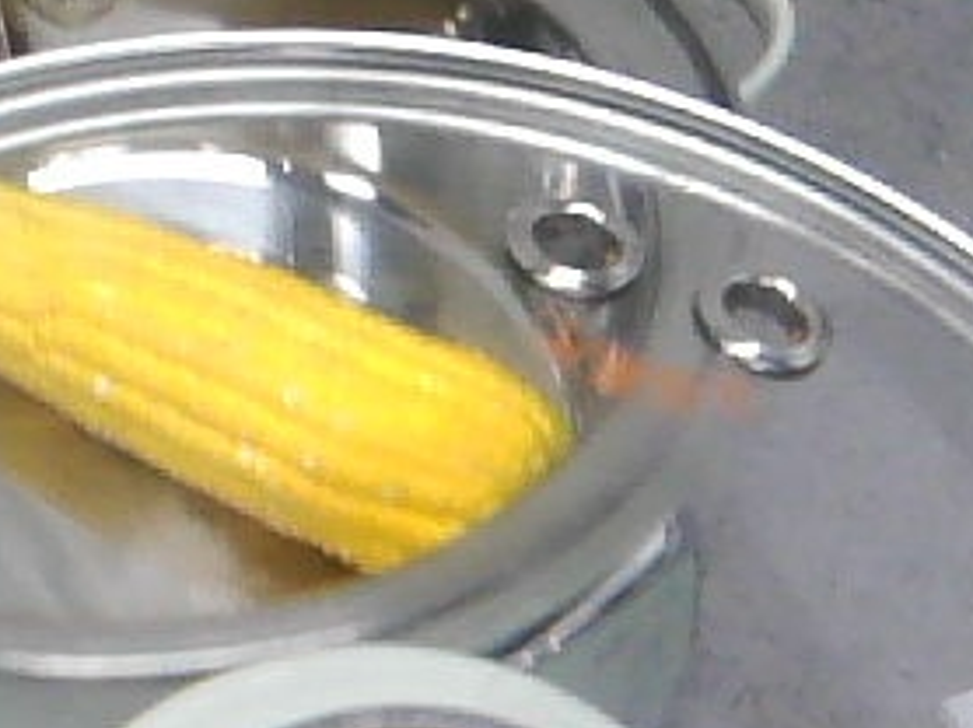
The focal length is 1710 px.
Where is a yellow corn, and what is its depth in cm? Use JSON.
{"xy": [341, 425], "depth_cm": 30.9}
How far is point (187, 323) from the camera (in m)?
0.318
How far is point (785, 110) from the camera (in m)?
0.561
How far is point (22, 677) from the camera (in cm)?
26.3
